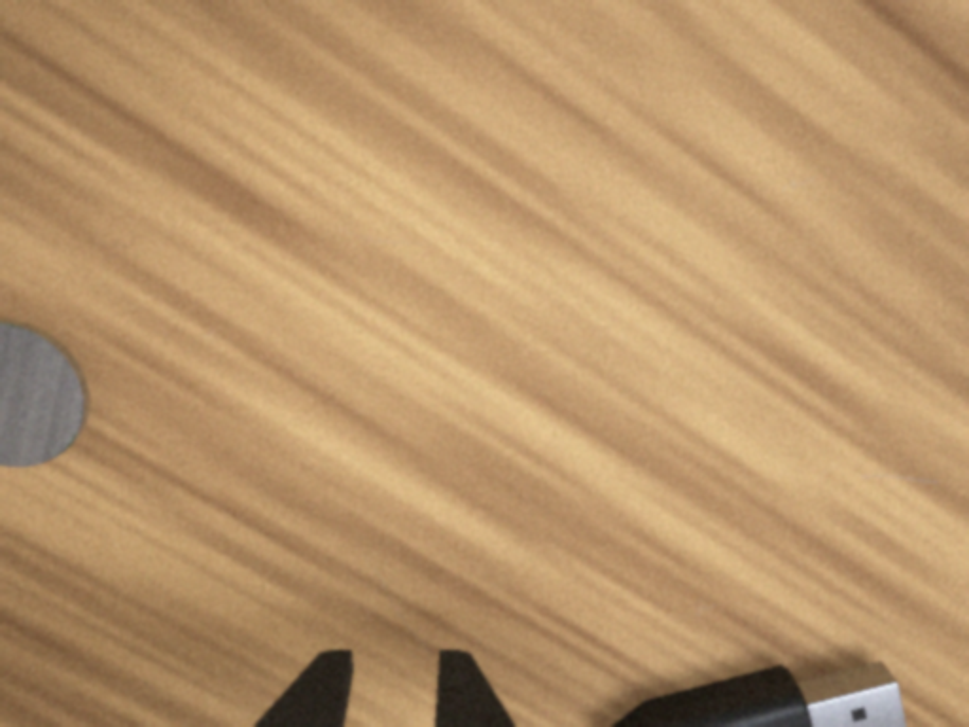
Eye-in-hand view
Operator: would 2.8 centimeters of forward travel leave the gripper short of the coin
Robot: no
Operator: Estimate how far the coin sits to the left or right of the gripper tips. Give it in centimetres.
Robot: left: 4.2 centimeters
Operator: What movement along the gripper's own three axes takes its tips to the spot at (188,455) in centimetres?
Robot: left: 2.6 centimeters, up: 2.2 centimeters, forward: 1.2 centimeters
